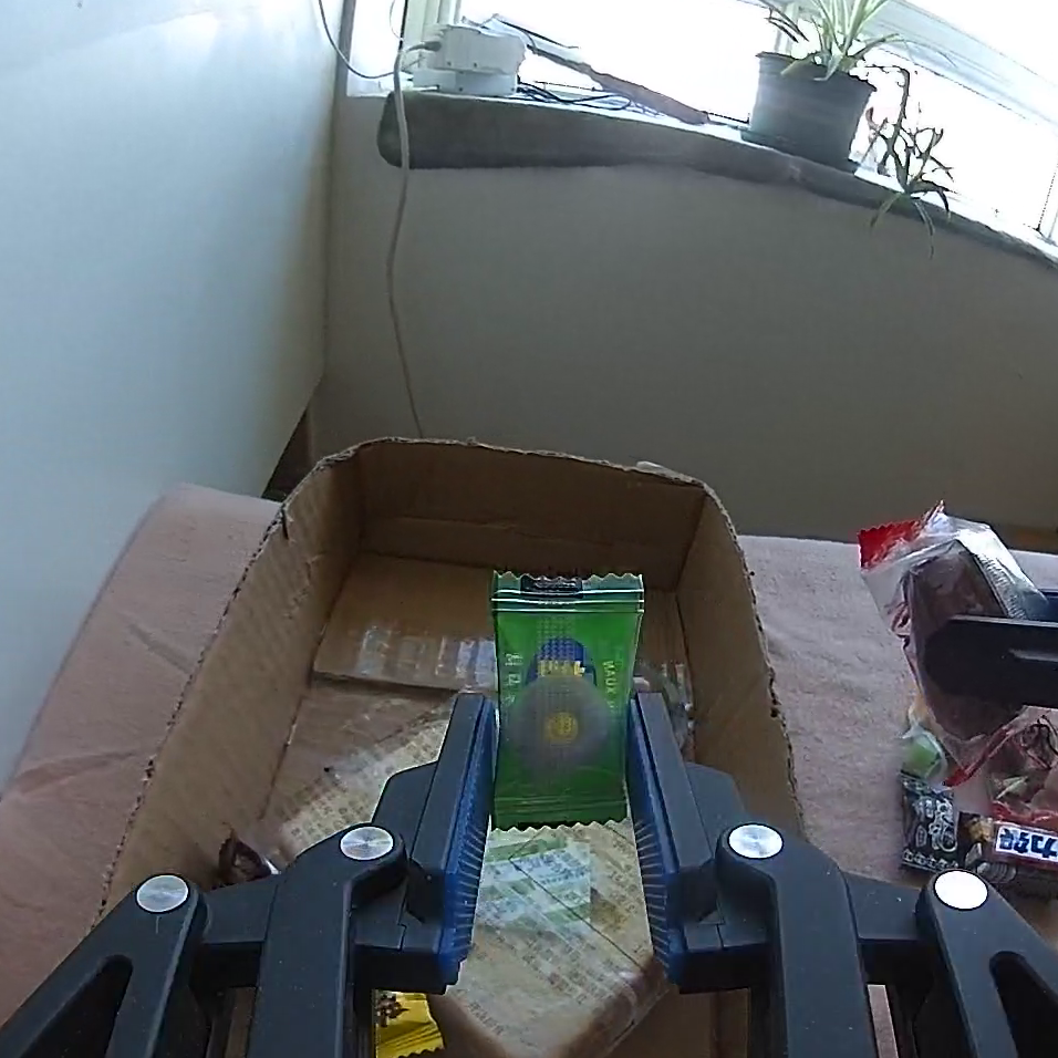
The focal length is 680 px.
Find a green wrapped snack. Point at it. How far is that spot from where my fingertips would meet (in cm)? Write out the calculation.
Where the fingertips would meet: pixel (558, 715), depth ≈ 13.1 cm
Green wrapped snack: pixel (564, 698), depth ≈ 11.1 cm
Forward = object depth - fingertip depth = 11.1 - 13.1 = -2.0 cm
Right of the fingertips ≈ 0.1 cm
Down from the fingertips ≈ -0.8 cm
Distance = √(forward² + right² + down²) = √((-2.0)² + 0.1² + (-0.8)²) = 2.2 cm
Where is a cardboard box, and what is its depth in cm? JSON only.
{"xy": [727, 580], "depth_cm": 25.4}
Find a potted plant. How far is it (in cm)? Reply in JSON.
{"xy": [811, 92], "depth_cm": 58.9}
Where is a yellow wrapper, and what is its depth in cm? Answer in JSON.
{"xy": [405, 1023], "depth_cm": 12.0}
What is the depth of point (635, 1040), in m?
0.160
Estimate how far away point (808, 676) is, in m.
0.296
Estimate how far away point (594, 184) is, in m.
0.622
